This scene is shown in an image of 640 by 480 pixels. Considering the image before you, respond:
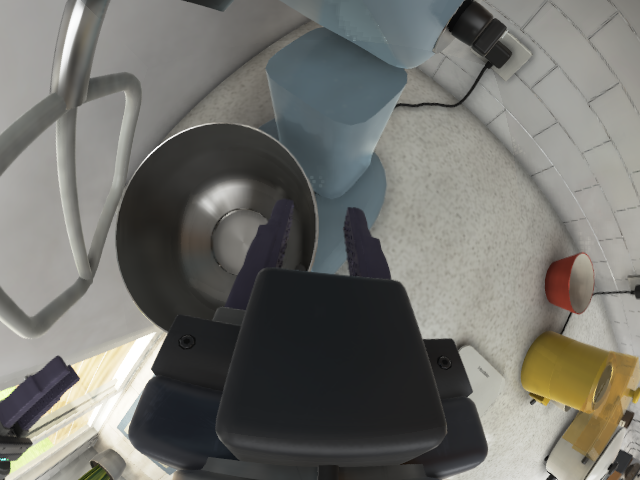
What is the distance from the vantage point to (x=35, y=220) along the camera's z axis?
8.74 inches

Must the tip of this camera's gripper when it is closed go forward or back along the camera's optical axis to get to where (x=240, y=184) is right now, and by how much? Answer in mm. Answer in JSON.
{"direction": "forward", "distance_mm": 151}

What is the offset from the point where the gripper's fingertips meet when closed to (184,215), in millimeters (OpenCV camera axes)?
(-179, -16, 136)

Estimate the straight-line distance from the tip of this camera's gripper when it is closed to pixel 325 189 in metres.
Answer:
0.177

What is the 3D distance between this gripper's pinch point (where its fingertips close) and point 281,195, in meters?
0.158

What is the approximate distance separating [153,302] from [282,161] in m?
0.196

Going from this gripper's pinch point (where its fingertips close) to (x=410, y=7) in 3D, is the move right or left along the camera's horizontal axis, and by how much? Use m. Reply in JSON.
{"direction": "right", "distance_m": 0.032}

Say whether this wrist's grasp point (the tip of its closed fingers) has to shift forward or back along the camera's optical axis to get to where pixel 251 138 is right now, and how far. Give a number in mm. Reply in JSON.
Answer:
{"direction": "forward", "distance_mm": 62}

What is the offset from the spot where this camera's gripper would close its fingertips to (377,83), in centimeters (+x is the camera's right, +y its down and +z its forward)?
(4.8, -11.2, 1.1)

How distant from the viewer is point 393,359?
3.5cm

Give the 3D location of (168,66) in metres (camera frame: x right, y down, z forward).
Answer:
(-0.240, -0.275, 0.288)

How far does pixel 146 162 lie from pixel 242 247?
17.4 centimetres

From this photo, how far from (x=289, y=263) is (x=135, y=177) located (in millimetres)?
204

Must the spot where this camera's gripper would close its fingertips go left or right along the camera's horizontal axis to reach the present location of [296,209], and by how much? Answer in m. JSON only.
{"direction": "left", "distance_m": 0.028}

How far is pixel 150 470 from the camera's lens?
1.089 m

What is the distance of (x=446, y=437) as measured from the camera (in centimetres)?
3.9

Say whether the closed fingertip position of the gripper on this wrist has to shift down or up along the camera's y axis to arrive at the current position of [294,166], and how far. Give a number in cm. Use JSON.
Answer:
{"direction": "up", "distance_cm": 5.0}

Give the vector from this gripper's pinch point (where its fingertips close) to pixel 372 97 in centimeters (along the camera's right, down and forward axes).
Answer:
(4.2, -9.6, 0.9)

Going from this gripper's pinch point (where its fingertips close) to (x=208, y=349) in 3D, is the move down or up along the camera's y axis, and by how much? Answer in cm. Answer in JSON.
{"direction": "down", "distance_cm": 4.3}

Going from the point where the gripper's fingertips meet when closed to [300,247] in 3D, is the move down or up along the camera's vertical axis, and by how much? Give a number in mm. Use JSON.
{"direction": "down", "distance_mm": 26}
